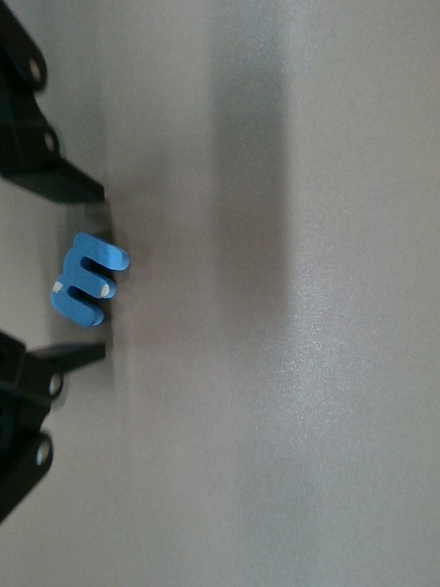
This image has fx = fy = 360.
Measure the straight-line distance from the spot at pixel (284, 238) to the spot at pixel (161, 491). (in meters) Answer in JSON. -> {"result_m": 0.121}
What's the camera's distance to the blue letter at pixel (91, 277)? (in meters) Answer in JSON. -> {"result_m": 0.150}
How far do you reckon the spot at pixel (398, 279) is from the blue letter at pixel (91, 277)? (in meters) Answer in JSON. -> {"result_m": 0.124}
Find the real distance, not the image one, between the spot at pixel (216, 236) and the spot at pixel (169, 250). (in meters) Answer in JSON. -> {"result_m": 0.021}
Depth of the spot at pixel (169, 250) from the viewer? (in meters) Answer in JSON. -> {"result_m": 0.151}
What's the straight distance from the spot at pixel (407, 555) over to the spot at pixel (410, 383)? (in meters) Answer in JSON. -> {"result_m": 0.068}
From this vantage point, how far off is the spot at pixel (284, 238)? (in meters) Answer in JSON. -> {"result_m": 0.142}
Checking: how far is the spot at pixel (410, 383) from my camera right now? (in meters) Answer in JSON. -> {"result_m": 0.136}
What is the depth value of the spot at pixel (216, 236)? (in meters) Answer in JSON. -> {"result_m": 0.147}
